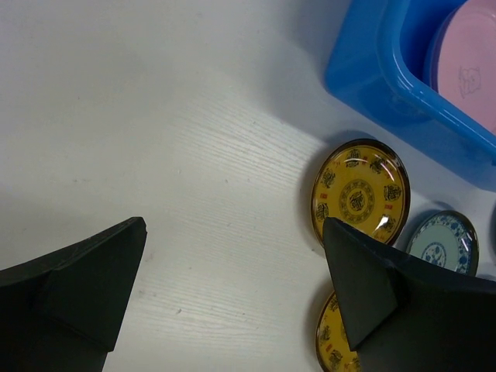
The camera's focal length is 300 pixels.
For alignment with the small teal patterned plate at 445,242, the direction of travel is right.
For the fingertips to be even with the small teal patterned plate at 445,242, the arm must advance 0.136 metres.
